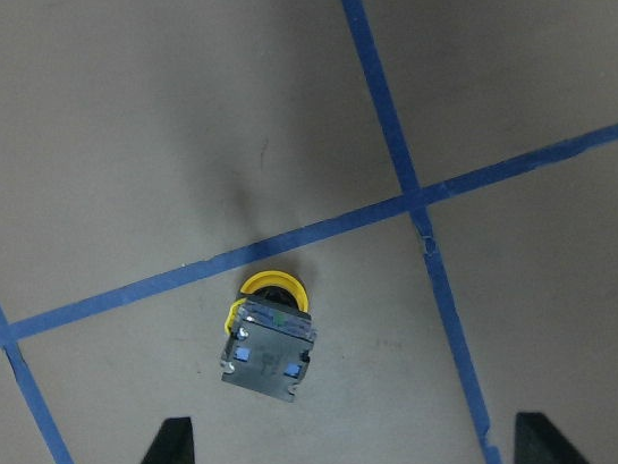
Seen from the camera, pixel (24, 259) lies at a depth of 28.6cm.
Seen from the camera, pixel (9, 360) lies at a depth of 29.7cm.
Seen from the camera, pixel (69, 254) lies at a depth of 28.7cm.
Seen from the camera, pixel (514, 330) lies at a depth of 30.5cm.
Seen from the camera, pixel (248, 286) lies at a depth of 28.9cm.
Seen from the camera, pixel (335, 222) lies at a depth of 28.9cm.
